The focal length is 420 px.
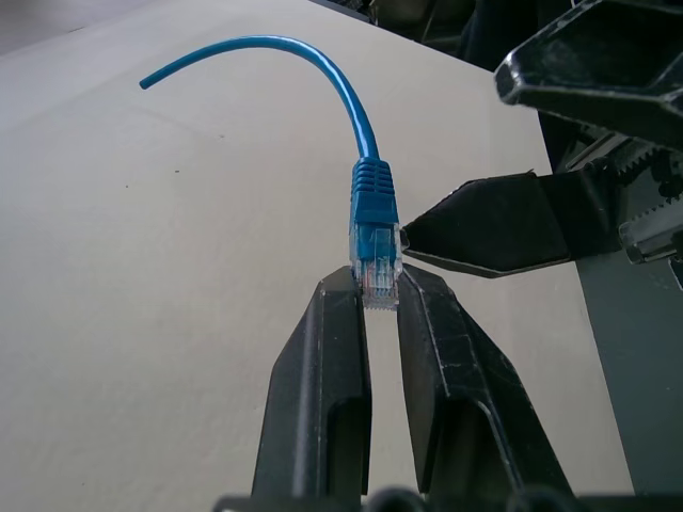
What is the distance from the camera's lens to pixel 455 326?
7.2 cm

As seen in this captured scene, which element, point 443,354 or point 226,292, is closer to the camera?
point 443,354

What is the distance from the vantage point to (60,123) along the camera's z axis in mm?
249

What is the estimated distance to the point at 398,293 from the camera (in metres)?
0.094

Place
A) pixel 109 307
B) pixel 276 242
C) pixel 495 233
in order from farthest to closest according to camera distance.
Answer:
pixel 276 242
pixel 109 307
pixel 495 233

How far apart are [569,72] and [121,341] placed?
0.556 feet

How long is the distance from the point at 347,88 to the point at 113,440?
0.140 metres

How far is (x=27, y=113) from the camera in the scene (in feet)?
0.812

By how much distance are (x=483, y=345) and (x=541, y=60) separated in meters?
0.050

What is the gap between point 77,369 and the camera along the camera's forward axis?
15.2cm

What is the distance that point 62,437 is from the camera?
0.445 ft

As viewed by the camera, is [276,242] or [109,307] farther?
[276,242]

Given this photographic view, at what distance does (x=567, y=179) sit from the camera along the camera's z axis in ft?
0.439

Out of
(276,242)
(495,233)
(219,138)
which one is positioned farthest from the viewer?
(219,138)

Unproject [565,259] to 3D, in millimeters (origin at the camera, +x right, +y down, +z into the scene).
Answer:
(70, 1, 131)

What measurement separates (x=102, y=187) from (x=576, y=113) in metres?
0.224

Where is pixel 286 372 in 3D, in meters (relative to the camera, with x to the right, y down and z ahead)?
(-0.009, 0.018, 0.067)

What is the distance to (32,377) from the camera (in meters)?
0.146

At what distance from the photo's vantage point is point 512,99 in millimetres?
74

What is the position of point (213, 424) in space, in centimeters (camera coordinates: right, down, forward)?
(-4.6, 6.1, 15.3)

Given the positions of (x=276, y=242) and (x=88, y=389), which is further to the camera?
(x=276, y=242)

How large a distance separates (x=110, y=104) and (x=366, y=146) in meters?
0.234

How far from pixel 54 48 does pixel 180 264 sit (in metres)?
0.234
